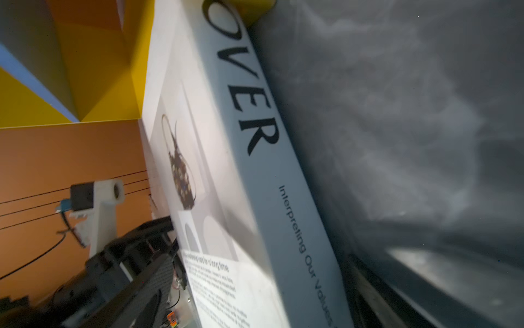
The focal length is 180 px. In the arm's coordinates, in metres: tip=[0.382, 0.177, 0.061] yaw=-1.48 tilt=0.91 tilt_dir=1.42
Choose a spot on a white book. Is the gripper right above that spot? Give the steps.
White book: pixel (264, 276)
Spot straight below the gripper: (253, 264)
Gap right in the picture ≈ 0.015 m
Gap up in the picture ≈ 0.008 m, ignoring height (the point only appears below the landing spot because of the viewpoint)
Picture right, in the arm's axes = (cos(yaw), sin(yaw)) = (cos(-1.48), sin(-1.48)) = (0.091, -0.996)
Picture up, in the arm's axes = (-sin(yaw), cos(yaw)) = (0.996, 0.091)
Move = gap right × picture right + gap up × picture up = 0.015 × (0.091, -0.996) + 0.008 × (0.996, 0.091) = (0.009, -0.014) m
Goal = tip + move = (0.382, 0.177) + (0.009, -0.014) = (0.391, 0.163) m
Length of the move = √(0.009² + (-0.014)²) = 0.017 m
Lined up (within 0.02 m)? 0.017 < 0.02, so yes
